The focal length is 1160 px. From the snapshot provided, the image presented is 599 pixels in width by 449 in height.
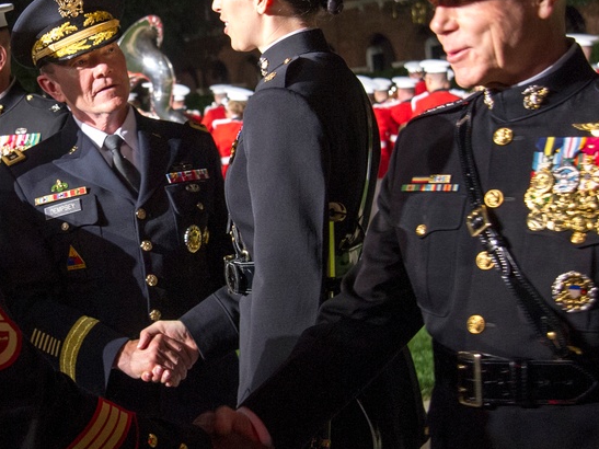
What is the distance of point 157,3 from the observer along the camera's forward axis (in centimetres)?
3594

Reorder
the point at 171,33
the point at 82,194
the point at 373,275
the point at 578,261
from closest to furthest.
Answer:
1. the point at 578,261
2. the point at 373,275
3. the point at 82,194
4. the point at 171,33

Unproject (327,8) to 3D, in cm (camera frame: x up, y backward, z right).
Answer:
(60, -325, 8)

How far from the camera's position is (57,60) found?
3911 millimetres

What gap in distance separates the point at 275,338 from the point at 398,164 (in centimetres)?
56

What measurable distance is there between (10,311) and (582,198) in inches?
79.1

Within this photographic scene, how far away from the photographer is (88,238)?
3579 mm

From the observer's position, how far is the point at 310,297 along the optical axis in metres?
2.84

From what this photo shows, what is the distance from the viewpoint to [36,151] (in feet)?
12.3

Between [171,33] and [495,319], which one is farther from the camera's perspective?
[171,33]

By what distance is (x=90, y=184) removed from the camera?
3.62m

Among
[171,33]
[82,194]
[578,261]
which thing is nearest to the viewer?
[578,261]

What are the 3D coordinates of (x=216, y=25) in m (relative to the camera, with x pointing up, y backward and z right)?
(6.93, -40.32, -2.91)

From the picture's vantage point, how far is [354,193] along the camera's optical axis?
10.0ft

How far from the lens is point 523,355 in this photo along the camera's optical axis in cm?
221

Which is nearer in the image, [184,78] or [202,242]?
[202,242]

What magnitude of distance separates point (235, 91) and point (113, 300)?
15.0 meters

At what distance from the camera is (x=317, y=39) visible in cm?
315

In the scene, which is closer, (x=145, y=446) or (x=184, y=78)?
(x=145, y=446)

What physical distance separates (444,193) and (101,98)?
1.74 metres

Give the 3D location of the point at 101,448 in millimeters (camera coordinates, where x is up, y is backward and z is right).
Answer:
(-457, -2325, -403)

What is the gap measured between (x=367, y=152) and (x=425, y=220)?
2.45 feet

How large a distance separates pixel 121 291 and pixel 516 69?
5.47 feet
